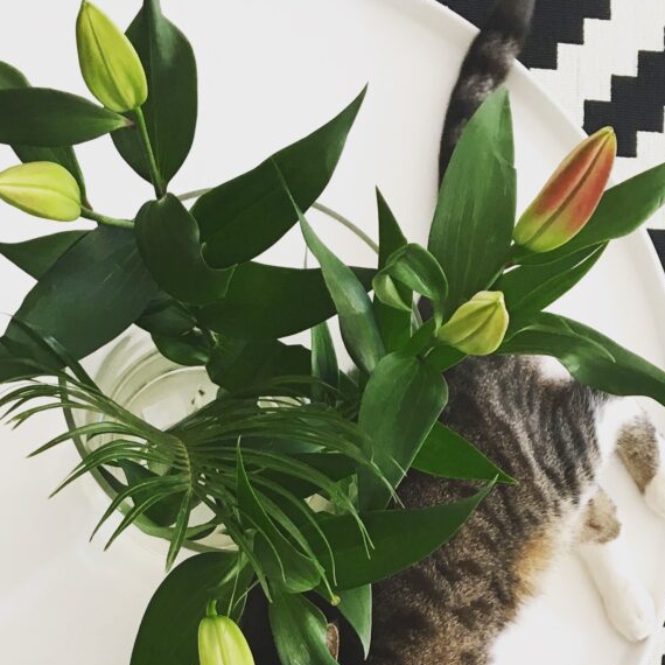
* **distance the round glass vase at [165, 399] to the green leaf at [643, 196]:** 31.9 cm
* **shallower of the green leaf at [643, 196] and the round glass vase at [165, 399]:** The green leaf
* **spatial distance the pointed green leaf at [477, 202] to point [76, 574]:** 35.8 cm
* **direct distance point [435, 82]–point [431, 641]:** 32.1 cm
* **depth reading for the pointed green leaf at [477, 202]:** 71.5 cm
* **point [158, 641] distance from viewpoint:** 78.0 cm
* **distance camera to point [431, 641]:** 97.8 cm
